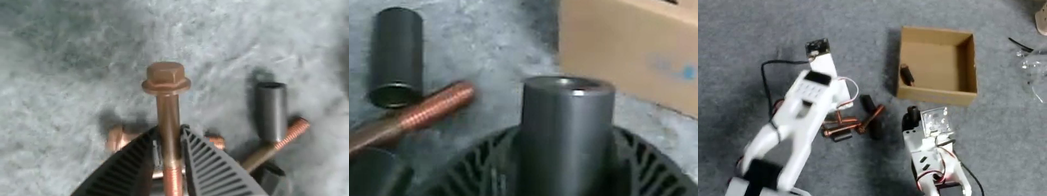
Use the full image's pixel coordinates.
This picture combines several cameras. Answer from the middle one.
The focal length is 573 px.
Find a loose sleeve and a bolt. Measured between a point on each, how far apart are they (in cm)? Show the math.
Loose sleeve: pixel (395, 59), depth: about 19.2 cm
Bolt: pixel (356, 144), depth: about 18.0 cm
Offset in the image plane: about 2.7 cm
Depth offset = 19.2 - 18.0 = 1.2 cm
Total distance = sqrt(offset in the image plane^2 + depth offset^2) = sqrt(2.7^2 + 1.2^2) = 3.0 cm
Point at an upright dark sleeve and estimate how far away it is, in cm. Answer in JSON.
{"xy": [563, 159], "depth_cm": 11.3}
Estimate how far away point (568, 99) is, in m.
0.112
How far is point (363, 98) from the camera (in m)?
0.197
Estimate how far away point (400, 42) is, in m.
0.197
